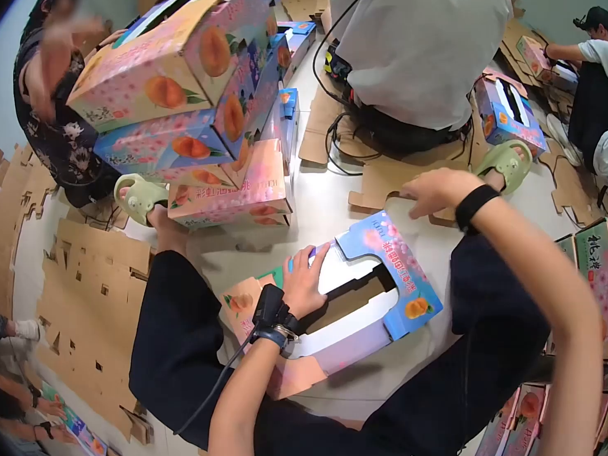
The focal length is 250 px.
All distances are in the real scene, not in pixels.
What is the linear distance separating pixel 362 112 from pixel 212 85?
0.489 metres

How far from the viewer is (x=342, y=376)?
19.73 inches

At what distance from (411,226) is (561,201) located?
69.5 cm

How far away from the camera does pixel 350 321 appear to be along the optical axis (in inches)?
17.75

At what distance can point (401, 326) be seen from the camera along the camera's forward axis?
0.428 meters

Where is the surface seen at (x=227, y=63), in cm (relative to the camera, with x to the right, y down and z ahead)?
(-10.0, -20.1, 25.5)

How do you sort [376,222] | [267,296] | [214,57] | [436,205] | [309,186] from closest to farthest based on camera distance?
[214,57]
[436,205]
[267,296]
[376,222]
[309,186]

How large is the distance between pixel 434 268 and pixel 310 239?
1.044 feet

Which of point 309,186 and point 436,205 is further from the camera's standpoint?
point 309,186

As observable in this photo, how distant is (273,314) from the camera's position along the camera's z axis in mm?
374

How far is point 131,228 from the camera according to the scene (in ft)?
2.221

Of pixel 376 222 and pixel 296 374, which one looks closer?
pixel 296 374

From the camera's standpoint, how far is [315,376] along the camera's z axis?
41.7 centimetres

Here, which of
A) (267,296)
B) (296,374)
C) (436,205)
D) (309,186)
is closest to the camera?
(436,205)

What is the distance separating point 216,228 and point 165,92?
1.518 ft

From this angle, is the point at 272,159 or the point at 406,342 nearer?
the point at 272,159

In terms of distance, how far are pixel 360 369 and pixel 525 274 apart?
438 millimetres

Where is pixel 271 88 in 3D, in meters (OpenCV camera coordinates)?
(-0.077, -0.302, 0.488)

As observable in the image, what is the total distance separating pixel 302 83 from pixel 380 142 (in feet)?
1.310

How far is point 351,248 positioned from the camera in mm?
491

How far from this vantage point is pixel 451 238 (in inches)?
22.39

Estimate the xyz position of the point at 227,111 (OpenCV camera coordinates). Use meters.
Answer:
(-0.104, -0.151, 0.296)

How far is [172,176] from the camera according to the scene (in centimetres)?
42.8
